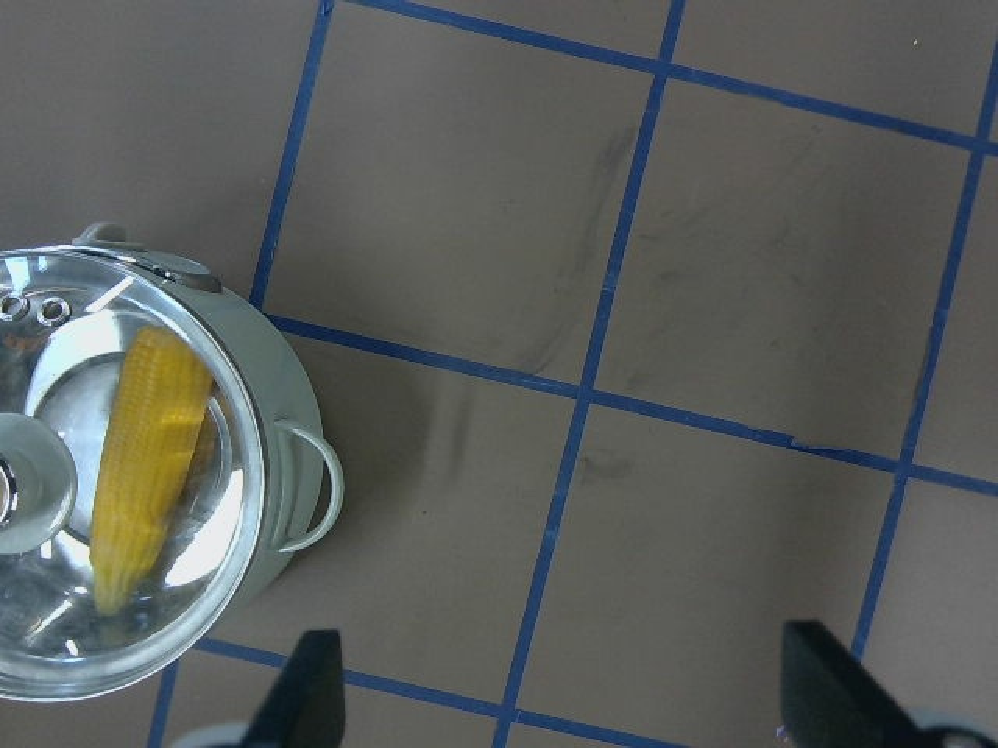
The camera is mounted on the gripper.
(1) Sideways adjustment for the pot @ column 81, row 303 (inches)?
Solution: Left: 9.7 in
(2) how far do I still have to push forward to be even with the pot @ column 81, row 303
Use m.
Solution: 0.249 m
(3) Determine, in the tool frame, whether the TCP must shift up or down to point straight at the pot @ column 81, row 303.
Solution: Up
